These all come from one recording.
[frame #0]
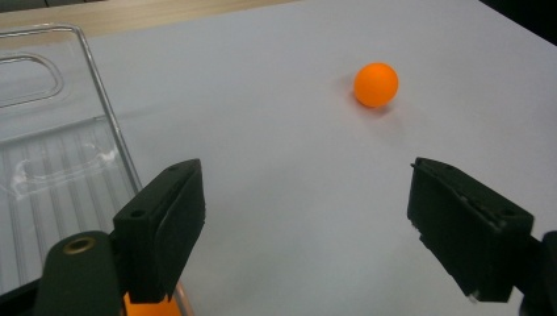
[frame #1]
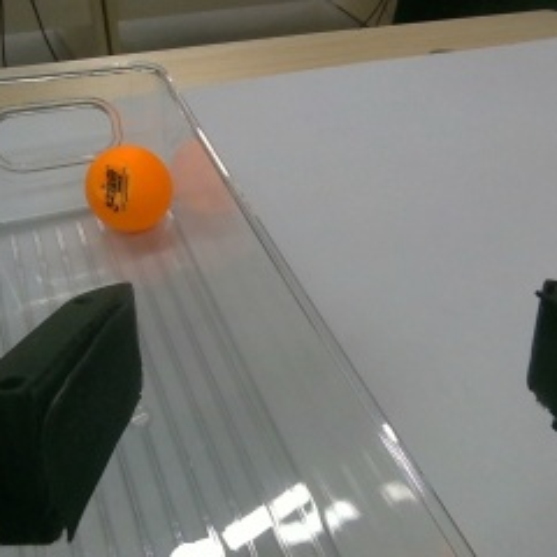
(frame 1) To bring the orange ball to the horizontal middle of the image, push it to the right.
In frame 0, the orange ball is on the right.
